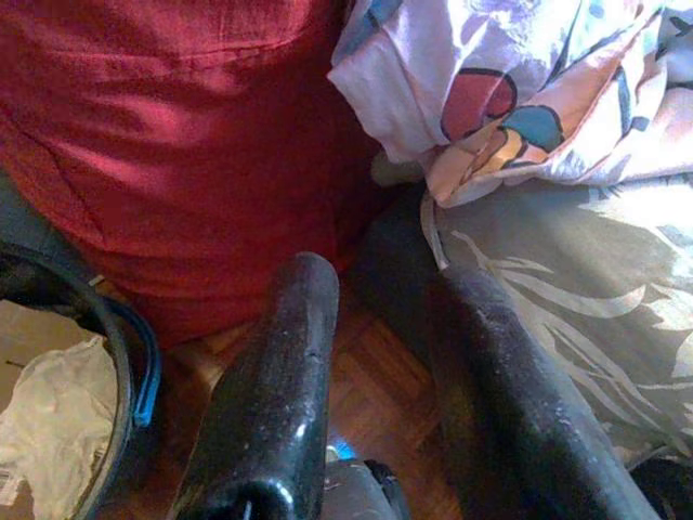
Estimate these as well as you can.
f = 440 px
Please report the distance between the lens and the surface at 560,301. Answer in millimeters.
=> Its depth is about 370 millimeters.
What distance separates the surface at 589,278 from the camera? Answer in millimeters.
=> That's 345 millimeters.
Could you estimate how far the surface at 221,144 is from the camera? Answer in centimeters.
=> Maybe 34 centimeters.
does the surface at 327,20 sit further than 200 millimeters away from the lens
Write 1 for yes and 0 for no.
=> 1
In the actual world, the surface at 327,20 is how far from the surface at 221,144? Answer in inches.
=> Just about 5 inches.
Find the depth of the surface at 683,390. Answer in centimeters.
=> Estimated at 34 centimeters.
